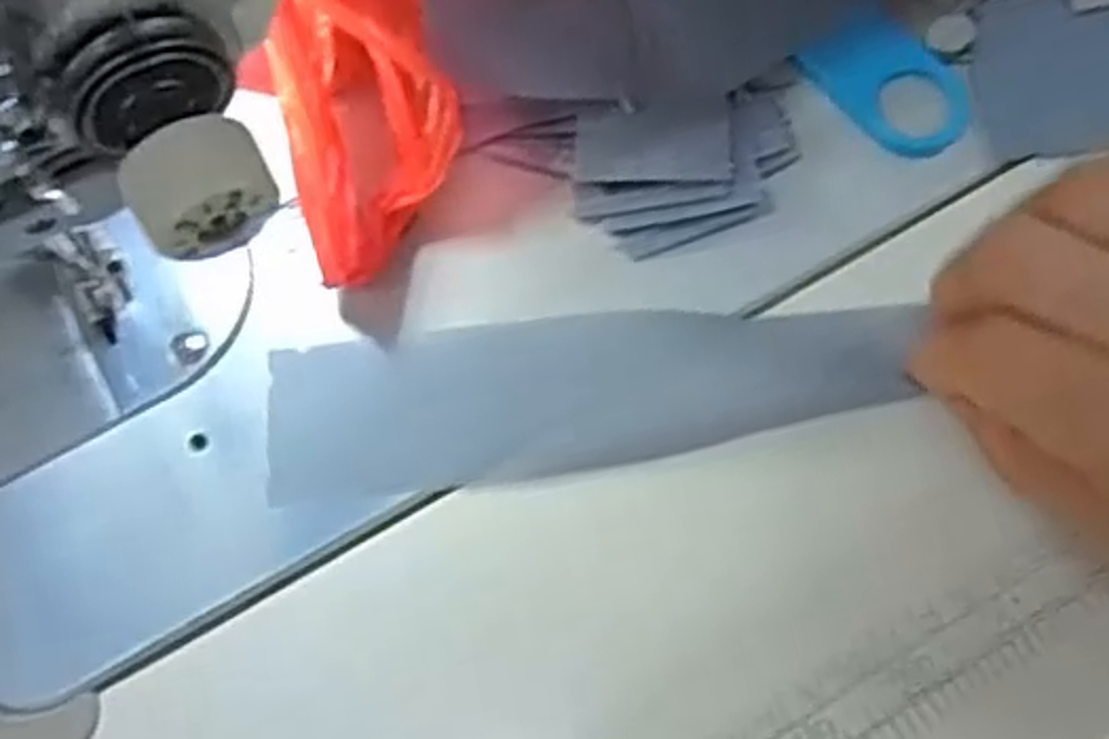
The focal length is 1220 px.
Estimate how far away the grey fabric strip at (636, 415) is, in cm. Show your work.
Edge pixels: (267, 431), (909, 354)
Real size ≈ 15.2 cm
Size in the image = √((909 − 267)² + (431 − 354)²) = 647 px
Distance = focal length × real size ÷ size in the image = 1220 × 15.2 ÷ 647 = 28.7 cm
